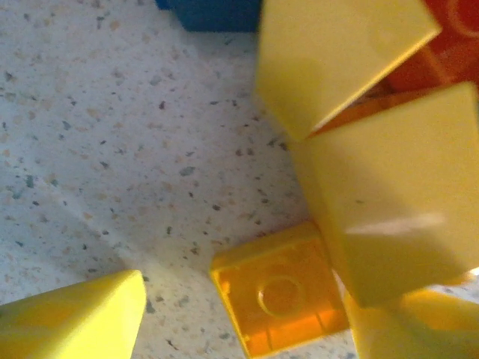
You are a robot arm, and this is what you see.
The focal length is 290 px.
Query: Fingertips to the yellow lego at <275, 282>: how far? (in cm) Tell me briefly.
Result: The gap from the gripper tips to the yellow lego at <275, 282> is around 1.6 cm.
